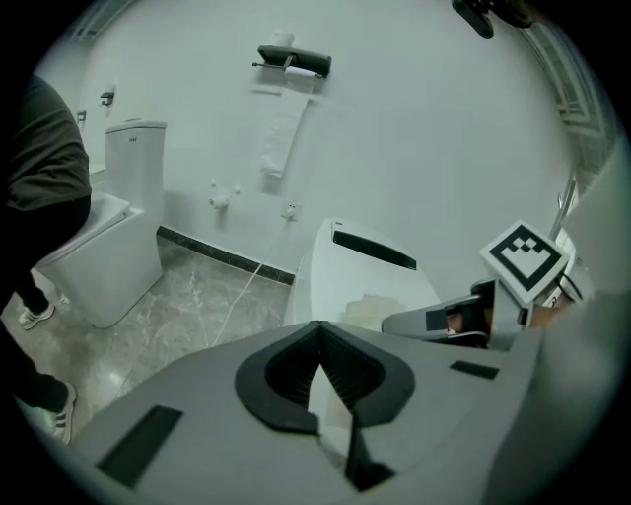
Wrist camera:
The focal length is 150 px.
Relative to the camera, the spot at (394, 187) sits at a depth of 58.3 cm.
From the viewpoint of this photo, the spot at (245, 229) is 72.7 cm away.
The range from the camera to the spot at (408, 207) is 61.8 cm.
How much farther the spot at (215, 242) is than the spot at (317, 251) from the camera: 45.0 cm.
From the spot at (394, 187) to the spot at (317, 251) it is 50.8 cm.
